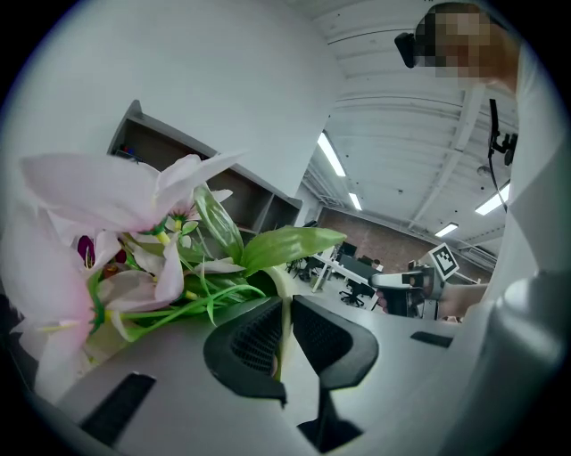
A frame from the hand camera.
Question: camera to point <277, 256> distance pls
Roughly is fine. Tell me briefly.
Answer: Around 0.1 meters.

Question: How far is point <368, 158> away from point <316, 186>? Roughly is fine. Answer in a sentence.
Answer: I'd say 2.3 meters.

Question: Point <396, 197> or point <368, 158>: which one is nearer the camera? Answer in a sentence.
Answer: That's point <368, 158>.

Question: Report the depth value at point <316, 186>. Roughly is fine. Tell me briefly.
Answer: About 4.5 meters from the camera.

Question: please estimate depth for point <344, 178>
Roughly is fine. Tell me briefly.
Answer: Looks like 3.4 meters.

Question: which one closer to camera, point <398, 270> or point <352, 297>? Tell me briefly.
Answer: Point <352, 297>, I think.

